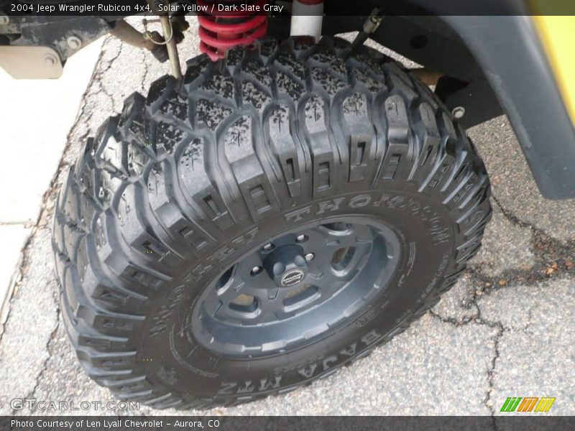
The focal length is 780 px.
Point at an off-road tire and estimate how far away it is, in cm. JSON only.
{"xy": [247, 196], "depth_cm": 131.7}
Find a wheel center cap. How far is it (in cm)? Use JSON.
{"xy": [287, 266], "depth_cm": 157.2}
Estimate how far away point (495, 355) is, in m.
1.849
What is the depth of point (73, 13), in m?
1.248
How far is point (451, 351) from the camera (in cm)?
186.2
